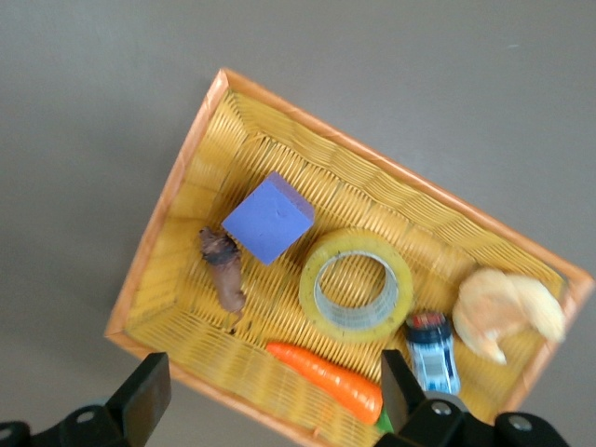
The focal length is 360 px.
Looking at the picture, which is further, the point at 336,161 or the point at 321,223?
the point at 321,223

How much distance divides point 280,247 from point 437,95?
0.730 feet

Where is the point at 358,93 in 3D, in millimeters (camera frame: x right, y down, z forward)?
(61, -135, 370)

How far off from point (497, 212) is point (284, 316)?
0.844 ft

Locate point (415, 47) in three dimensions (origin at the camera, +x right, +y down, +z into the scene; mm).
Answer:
(116, -179, 360)

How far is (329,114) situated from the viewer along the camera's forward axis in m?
0.37

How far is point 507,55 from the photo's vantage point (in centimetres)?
35.8

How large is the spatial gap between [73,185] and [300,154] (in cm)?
25.7

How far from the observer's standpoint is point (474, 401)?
1.232 feet

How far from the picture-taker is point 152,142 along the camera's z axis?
1.270ft

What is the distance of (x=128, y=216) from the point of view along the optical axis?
0.40 m

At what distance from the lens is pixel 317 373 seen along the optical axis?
1.302ft

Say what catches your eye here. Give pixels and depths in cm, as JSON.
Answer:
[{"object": "carrot", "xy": [327, 380], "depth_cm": 39.5}, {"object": "tape", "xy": [358, 284], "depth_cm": 40.0}]

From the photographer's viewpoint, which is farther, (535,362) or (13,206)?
(13,206)

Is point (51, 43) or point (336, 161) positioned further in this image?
point (51, 43)

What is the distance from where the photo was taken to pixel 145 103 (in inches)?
15.00

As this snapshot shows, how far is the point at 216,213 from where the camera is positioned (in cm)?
38.8

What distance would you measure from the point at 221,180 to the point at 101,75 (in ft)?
0.56
